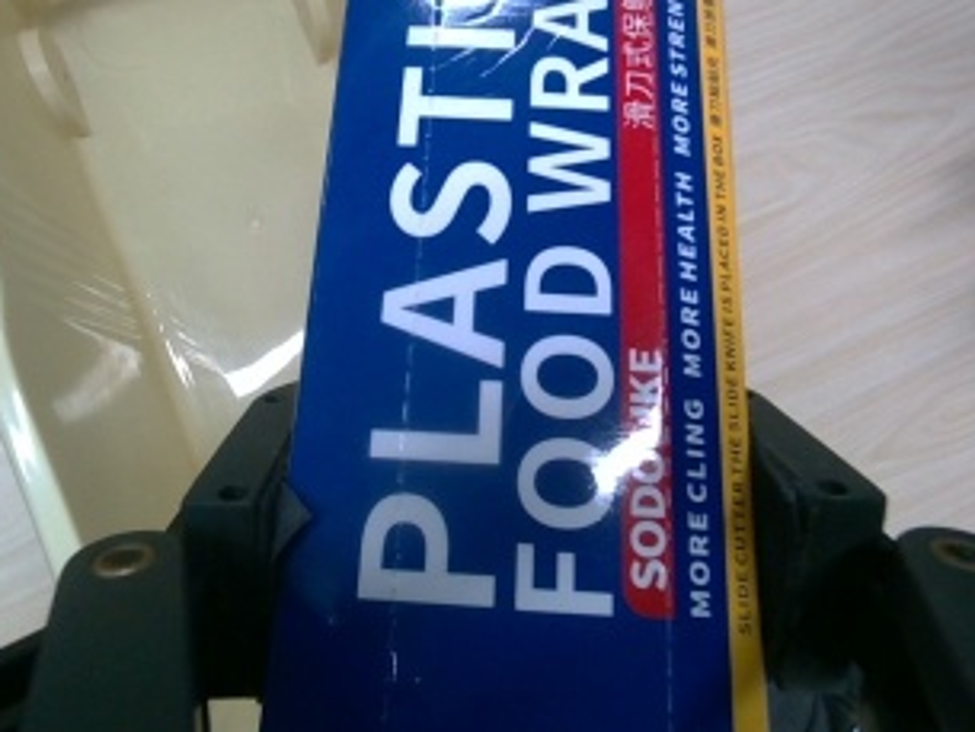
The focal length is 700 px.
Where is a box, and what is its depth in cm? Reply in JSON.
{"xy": [516, 628], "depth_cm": 7.6}
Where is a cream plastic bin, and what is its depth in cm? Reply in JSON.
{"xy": [107, 123], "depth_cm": 34.9}
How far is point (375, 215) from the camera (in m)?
0.09
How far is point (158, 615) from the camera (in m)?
0.06
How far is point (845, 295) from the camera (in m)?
0.41
